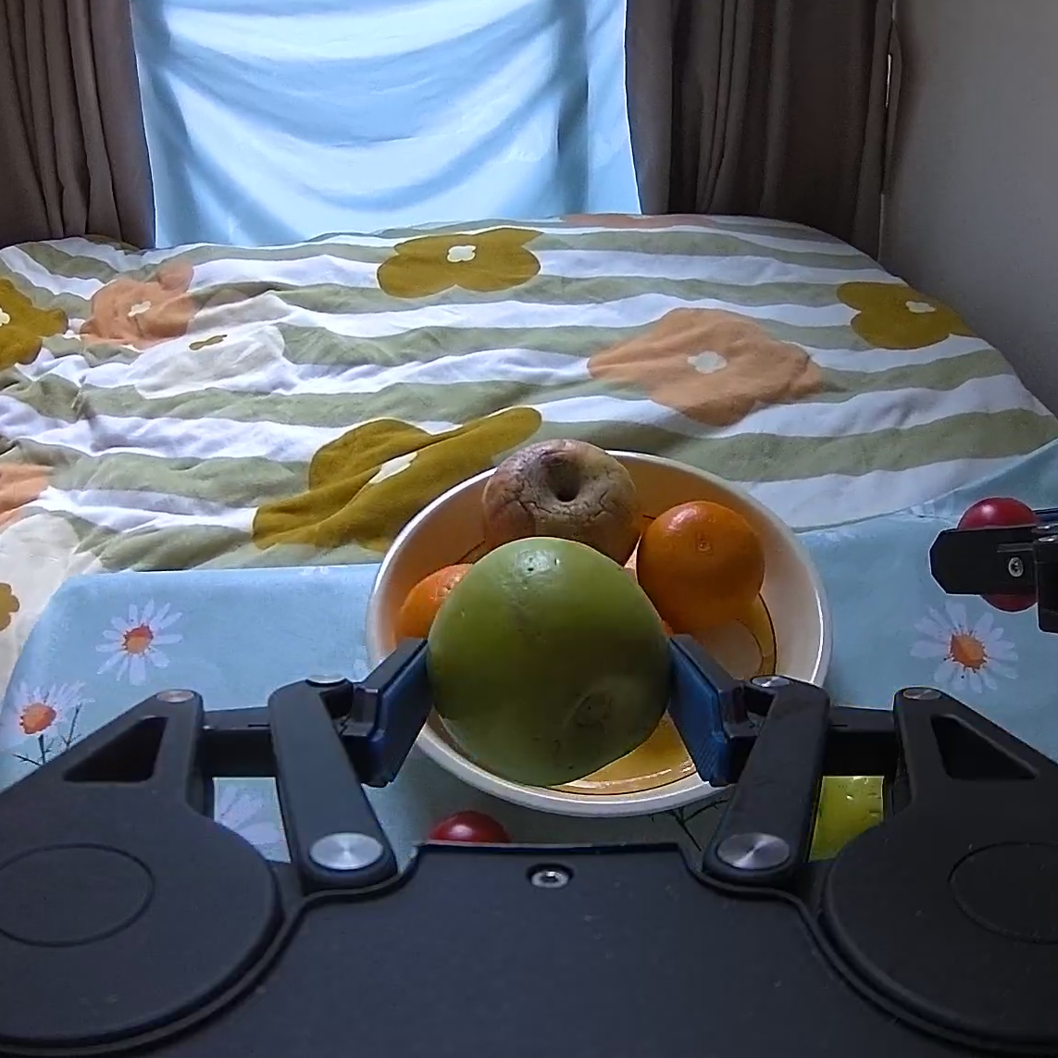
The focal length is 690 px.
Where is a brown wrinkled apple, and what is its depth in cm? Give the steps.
Location: (558, 487)
Endpoints: (484, 487), (640, 507)
Span in pixels = √((640 - 484)² + (507 - 487)²) = 157 px
Actual span ≈ 7.0 cm
Depth = focal length × actual span / span in pixels = 690 × 7.0 / 157 = 30.8 cm
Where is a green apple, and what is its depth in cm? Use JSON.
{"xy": [548, 650], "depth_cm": 12.3}
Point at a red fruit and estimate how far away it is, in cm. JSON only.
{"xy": [466, 826], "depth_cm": 22.5}
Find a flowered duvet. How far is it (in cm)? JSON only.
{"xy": [33, 416], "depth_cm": 81.0}
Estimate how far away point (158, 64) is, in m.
1.132
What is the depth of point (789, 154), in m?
1.294
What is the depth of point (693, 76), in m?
1.211
